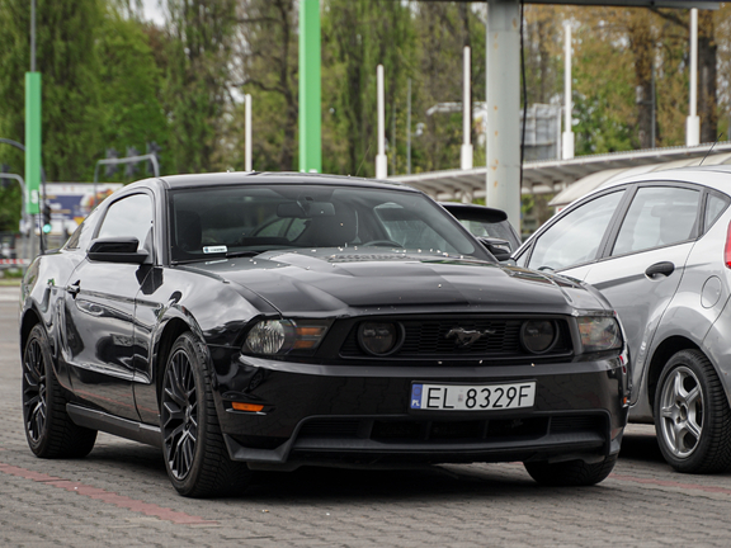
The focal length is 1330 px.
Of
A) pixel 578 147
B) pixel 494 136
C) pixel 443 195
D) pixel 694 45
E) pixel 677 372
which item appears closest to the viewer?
pixel 677 372

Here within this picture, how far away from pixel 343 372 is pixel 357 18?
6128 cm

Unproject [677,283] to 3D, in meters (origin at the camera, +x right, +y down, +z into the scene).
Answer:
(1.60, 0.05, 6.84)

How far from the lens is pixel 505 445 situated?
5.26 metres

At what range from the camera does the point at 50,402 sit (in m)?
7.22

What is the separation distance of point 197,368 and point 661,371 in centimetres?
281

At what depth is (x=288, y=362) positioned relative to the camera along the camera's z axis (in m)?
5.07

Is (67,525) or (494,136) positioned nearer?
(67,525)

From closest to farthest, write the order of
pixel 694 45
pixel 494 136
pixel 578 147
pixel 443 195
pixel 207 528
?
pixel 207 528, pixel 494 136, pixel 694 45, pixel 443 195, pixel 578 147

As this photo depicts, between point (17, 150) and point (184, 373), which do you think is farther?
point (17, 150)

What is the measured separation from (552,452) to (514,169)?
10.3 meters

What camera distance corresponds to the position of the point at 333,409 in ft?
16.6

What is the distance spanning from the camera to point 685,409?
264 inches

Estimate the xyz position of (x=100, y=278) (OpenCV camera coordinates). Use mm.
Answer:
(-1350, 23, 6757)

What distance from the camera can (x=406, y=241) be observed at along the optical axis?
6381 millimetres

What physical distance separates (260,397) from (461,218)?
400 cm

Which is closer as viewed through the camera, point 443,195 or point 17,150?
point 443,195

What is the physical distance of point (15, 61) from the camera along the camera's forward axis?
2639 inches

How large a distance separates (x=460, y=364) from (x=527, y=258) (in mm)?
3489

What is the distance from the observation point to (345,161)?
217 feet

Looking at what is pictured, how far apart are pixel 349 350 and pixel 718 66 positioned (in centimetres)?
4414

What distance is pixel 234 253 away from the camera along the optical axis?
6131mm

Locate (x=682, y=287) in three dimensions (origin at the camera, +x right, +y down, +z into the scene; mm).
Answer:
(1617, 68, 6789)
